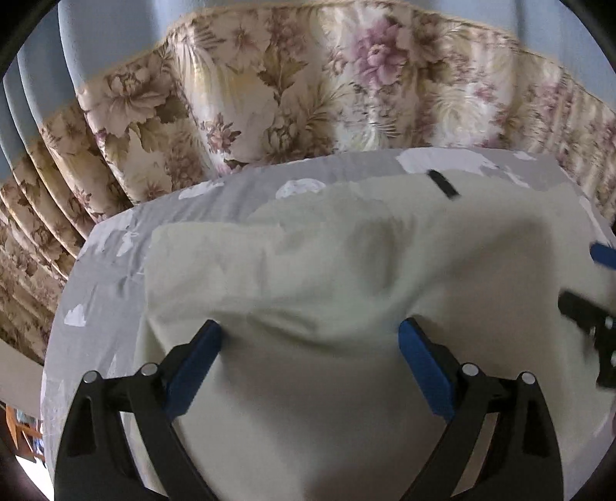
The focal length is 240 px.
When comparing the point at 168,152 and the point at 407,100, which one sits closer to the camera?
the point at 407,100

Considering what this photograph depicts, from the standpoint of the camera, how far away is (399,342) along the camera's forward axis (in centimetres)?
11.0

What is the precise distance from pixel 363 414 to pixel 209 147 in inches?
14.13

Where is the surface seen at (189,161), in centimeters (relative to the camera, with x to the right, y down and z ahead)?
(-23.5, -18.0, 40.0)

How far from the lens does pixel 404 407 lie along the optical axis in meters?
0.090

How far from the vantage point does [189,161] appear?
0.399m

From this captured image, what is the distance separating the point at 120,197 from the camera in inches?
14.56

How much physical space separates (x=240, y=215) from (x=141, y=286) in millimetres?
142

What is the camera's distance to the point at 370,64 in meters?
0.264

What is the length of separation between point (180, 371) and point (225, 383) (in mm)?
43

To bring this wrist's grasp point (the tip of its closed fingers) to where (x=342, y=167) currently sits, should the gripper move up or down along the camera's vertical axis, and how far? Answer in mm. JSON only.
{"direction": "up", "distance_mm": 146}

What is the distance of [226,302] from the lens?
135 mm

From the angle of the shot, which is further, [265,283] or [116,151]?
[116,151]

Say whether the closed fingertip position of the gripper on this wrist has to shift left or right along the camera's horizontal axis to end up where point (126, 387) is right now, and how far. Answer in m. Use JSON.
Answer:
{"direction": "left", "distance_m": 0.062}

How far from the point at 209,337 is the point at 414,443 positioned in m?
0.115

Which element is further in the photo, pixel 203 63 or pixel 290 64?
pixel 290 64

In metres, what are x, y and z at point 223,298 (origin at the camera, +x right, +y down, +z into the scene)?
(-0.052, 0.028, 0.137)

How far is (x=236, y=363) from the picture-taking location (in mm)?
113

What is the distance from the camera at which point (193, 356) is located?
0.276 ft

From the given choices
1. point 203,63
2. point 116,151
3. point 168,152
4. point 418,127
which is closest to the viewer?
point 203,63

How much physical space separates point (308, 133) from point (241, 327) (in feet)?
1.271

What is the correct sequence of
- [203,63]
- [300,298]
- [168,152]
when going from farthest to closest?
[168,152], [203,63], [300,298]

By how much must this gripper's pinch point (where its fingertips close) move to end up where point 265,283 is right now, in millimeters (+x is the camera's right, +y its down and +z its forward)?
(-25, -17, 8)

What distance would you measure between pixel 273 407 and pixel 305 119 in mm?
427

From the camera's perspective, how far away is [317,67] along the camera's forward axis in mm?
306

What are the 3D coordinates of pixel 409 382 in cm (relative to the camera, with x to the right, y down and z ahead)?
(5.0, 6.4, 9.8)

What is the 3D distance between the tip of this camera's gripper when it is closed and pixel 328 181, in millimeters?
188
